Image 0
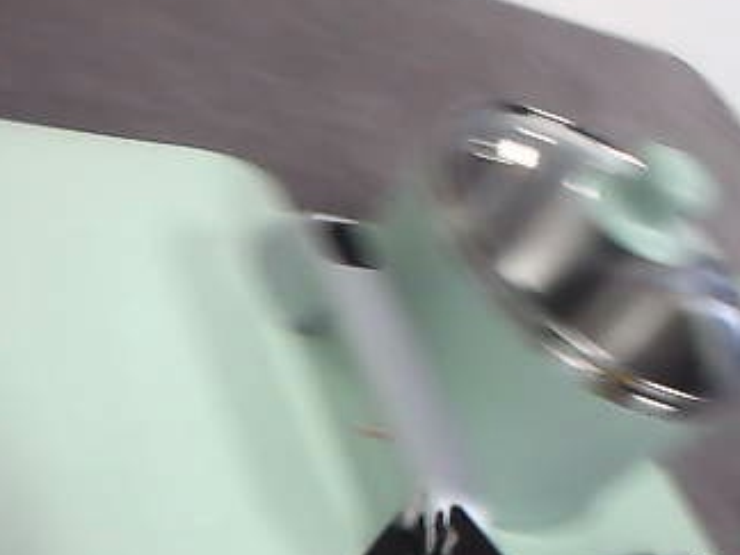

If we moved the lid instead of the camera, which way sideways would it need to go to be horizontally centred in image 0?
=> Left.
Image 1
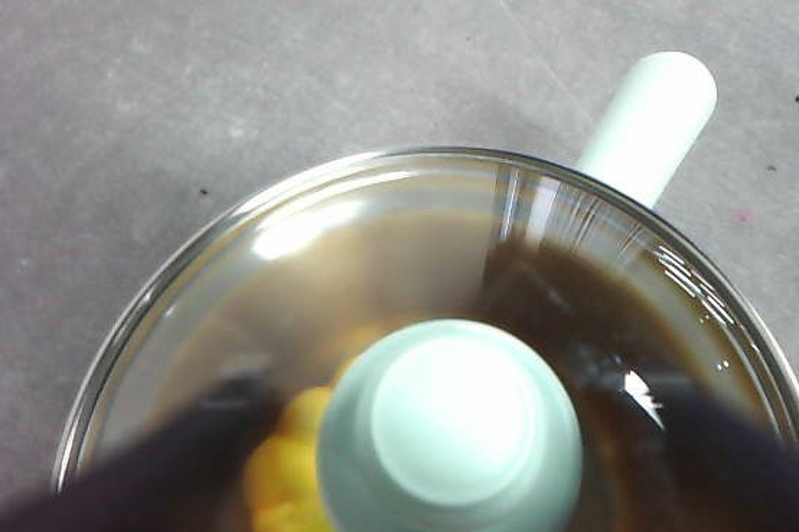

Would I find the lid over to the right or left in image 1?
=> Right.
